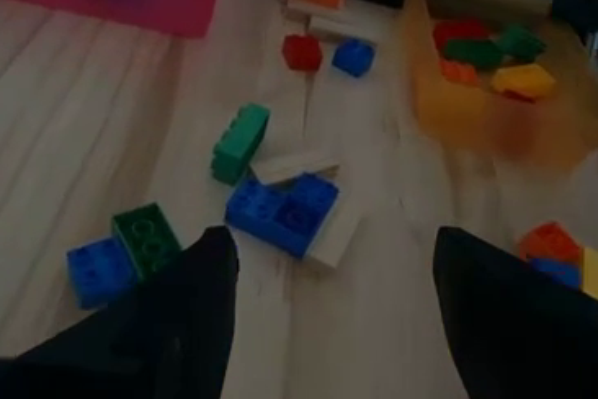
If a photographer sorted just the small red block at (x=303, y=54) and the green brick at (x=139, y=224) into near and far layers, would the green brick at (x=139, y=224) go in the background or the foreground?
the foreground

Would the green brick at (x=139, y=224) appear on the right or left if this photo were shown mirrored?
right

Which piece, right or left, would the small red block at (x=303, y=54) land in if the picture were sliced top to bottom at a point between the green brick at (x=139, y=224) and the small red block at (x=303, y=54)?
right

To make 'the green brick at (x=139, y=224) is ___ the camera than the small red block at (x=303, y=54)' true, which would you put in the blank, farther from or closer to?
closer to

